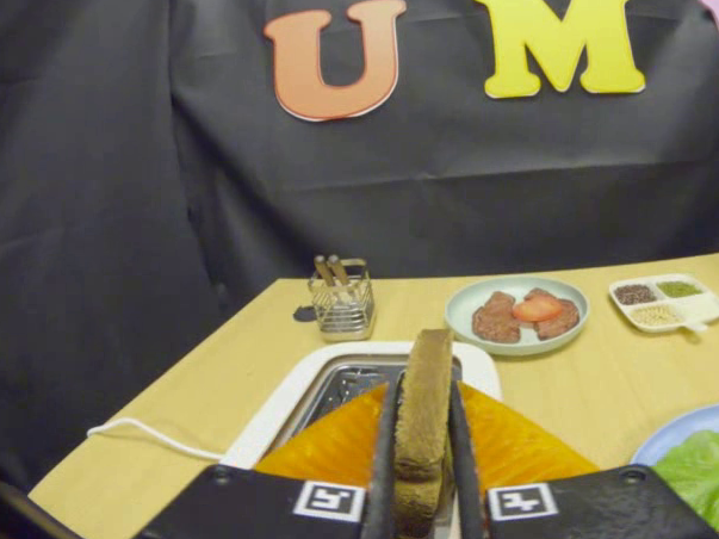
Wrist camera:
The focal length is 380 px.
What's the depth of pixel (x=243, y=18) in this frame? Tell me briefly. Roughly 26.8 inches from the viewpoint.
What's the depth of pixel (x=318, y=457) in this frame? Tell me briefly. Roughly 3.8 inches from the viewpoint.
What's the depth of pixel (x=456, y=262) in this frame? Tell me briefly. Roughly 31.2 inches from the viewpoint.
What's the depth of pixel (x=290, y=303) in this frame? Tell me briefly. Roughly 27.8 inches from the viewpoint.
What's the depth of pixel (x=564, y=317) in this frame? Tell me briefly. Roughly 18.0 inches from the viewpoint.
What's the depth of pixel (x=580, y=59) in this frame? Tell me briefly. Roughly 22.4 inches from the viewpoint.
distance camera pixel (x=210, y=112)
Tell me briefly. 28.8 inches.
